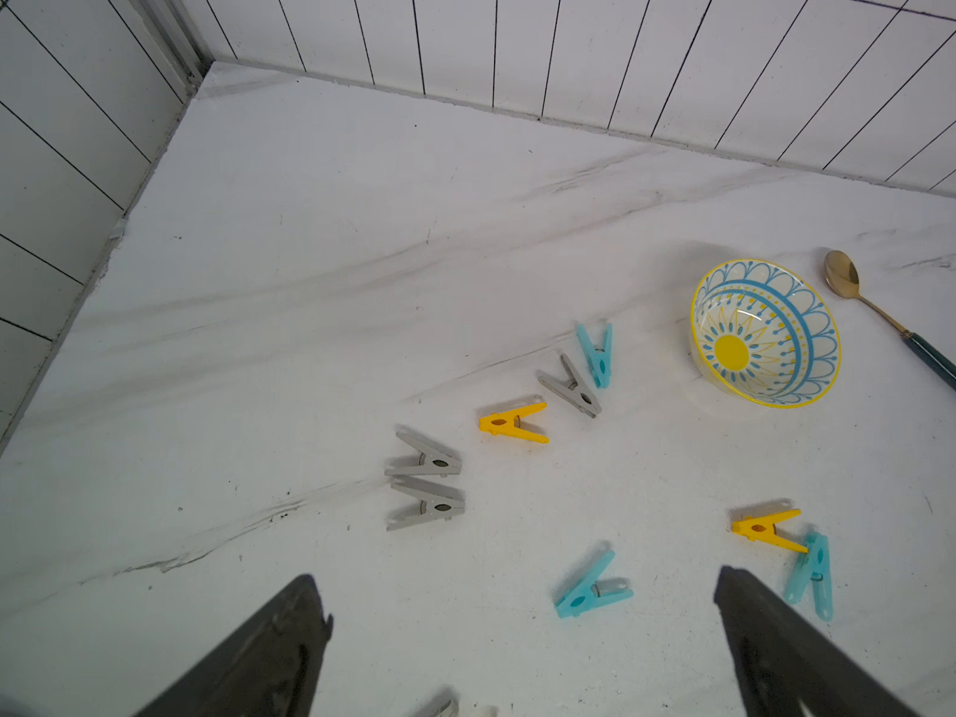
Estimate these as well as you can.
In the wrist camera's frame, what's the left/right, up/down and forward/back translation from the teal-blue plastic clothespin at (811, 571) to the teal clothespin at (596, 354)? Report lengths in cm. Round it.
Answer: left: 15 centimetres, then up: 15 centimetres, then forward: 4 centimetres
Is the yellow plastic clothespin at (756, 529) located left or right of the gripper in the camera view?
Answer: right
With respect to the yellow plastic clothespin at (756, 529), what is the relative position of the bowl at (763, 332) along the camera's left/right, up/down and forward/back axes? Report lengths in cm. Round it.
Answer: right: 3 centimetres, then up: 15 centimetres, then forward: 4 centimetres
